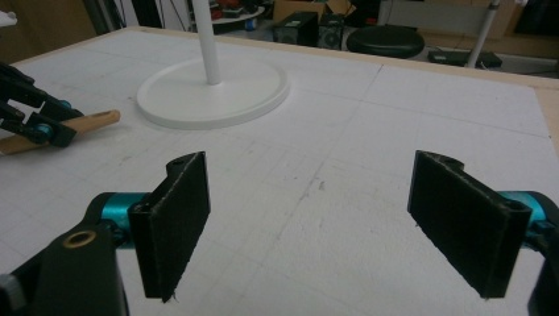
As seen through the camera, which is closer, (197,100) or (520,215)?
(520,215)

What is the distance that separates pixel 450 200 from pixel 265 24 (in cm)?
331.6

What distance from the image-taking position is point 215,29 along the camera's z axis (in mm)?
2858

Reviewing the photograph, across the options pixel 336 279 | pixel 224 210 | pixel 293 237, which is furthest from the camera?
pixel 224 210

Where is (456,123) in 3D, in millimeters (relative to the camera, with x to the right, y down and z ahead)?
(199, -39, 319)

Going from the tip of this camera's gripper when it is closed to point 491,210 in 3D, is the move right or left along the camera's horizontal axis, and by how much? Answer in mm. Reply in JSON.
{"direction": "right", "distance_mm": 41}

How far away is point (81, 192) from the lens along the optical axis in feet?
0.842

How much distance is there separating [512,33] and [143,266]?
2756 millimetres

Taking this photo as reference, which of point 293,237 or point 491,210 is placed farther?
point 293,237

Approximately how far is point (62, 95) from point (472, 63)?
2.024 meters

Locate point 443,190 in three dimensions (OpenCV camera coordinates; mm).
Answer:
(49, 10, 85)

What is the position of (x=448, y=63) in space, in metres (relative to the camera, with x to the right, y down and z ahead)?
(1.135, -0.627, 1.904)

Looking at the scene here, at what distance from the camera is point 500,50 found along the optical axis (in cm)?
211.0

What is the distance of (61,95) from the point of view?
0.418m

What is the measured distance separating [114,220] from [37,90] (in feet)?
1.102

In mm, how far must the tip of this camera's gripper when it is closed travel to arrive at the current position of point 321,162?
166

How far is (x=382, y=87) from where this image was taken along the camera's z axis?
15.40 inches

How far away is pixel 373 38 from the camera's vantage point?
1188 mm

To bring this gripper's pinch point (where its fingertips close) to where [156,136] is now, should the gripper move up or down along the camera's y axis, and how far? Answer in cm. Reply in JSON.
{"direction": "up", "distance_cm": 3.1}

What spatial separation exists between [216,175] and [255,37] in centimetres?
273.9

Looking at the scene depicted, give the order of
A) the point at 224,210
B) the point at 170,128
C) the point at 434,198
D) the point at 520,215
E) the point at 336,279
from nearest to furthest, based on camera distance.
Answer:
the point at 520,215 < the point at 434,198 < the point at 336,279 < the point at 224,210 < the point at 170,128

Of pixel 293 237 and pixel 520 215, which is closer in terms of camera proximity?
pixel 520 215

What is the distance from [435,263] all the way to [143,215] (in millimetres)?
194

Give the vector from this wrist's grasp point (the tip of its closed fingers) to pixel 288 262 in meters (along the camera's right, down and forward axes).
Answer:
(-0.003, 0.066, 0.083)

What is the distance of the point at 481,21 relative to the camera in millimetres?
1616

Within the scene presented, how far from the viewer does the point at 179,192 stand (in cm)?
8.1

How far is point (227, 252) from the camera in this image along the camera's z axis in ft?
0.670
